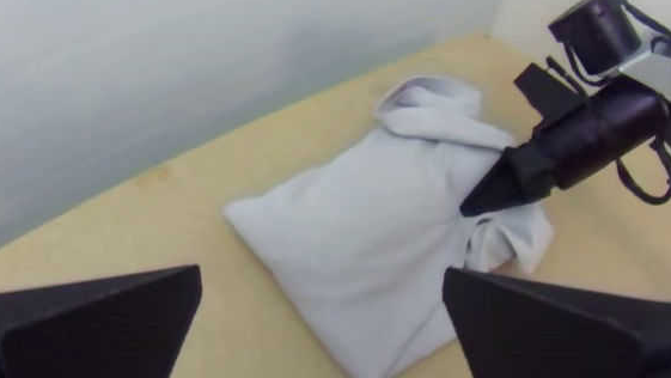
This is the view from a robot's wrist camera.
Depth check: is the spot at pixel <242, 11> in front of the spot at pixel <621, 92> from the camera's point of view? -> No.
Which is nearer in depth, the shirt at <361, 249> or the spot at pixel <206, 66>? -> shirt at <361, 249>
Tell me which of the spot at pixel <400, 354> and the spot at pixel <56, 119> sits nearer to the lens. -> spot at pixel <400, 354>
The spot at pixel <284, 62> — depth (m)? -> 0.606
